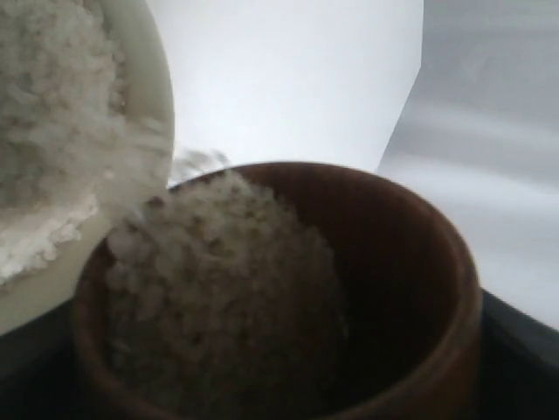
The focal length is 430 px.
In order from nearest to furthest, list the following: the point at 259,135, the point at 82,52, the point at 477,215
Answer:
the point at 82,52 < the point at 259,135 < the point at 477,215

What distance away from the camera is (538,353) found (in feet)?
0.233

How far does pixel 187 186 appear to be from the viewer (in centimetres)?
10.6

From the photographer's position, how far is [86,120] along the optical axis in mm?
143

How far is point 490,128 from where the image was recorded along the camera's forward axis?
2.396 ft

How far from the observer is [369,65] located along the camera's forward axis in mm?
503

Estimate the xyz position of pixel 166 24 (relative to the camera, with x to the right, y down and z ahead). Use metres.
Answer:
(-0.053, -0.080, 0.206)

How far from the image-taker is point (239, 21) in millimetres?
257

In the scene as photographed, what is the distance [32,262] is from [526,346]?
0.459ft

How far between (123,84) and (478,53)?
32.38 inches

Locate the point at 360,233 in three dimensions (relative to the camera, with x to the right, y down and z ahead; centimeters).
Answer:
(2.1, 1.0, 11.2)

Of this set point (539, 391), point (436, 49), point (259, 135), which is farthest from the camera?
point (436, 49)

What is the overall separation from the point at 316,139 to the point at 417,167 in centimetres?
36.0

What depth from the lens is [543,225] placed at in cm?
64.1

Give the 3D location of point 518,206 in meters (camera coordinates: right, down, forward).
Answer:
(0.364, 0.021, 0.660)

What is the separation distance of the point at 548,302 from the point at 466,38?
1.670 ft

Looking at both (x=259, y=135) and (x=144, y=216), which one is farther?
(x=259, y=135)

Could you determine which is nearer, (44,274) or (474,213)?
(44,274)

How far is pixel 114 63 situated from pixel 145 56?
0.40 inches

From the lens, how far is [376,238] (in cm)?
10.9

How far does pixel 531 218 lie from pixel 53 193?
679mm

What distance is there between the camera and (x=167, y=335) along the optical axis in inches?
3.60

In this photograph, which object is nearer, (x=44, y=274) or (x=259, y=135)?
(x=44, y=274)
